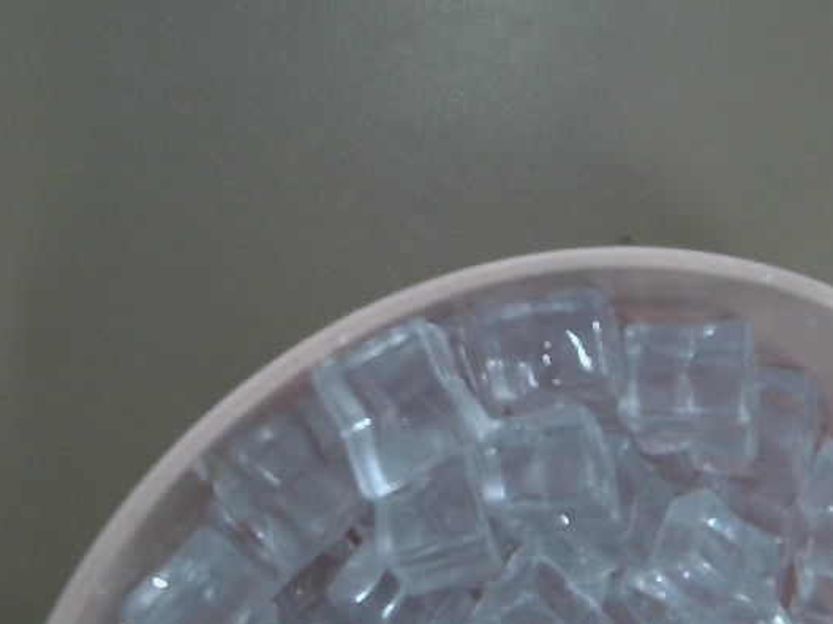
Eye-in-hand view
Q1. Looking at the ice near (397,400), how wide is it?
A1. 0.030 metres

